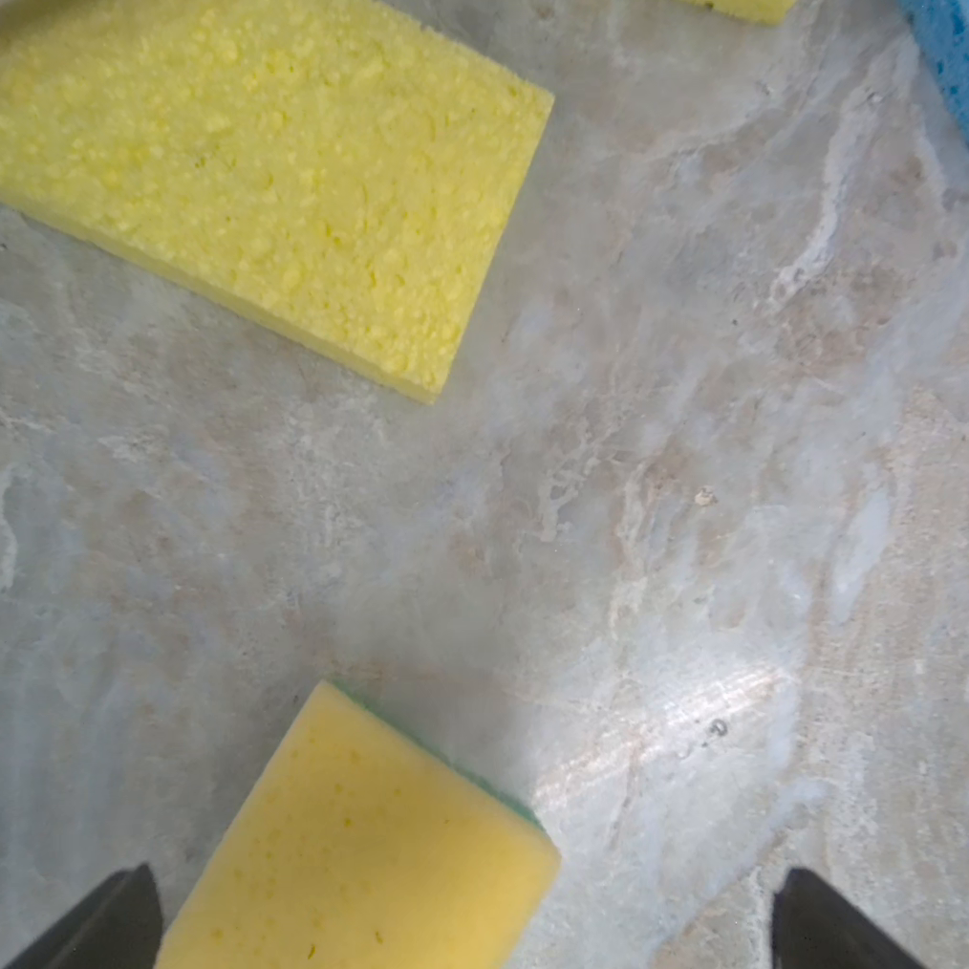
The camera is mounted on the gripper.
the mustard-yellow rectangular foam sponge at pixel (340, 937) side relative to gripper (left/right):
Left.
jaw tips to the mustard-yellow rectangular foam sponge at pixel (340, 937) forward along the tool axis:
0.03 metres.
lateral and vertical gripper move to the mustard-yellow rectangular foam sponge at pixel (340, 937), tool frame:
0.03 metres left, 0.05 metres down.
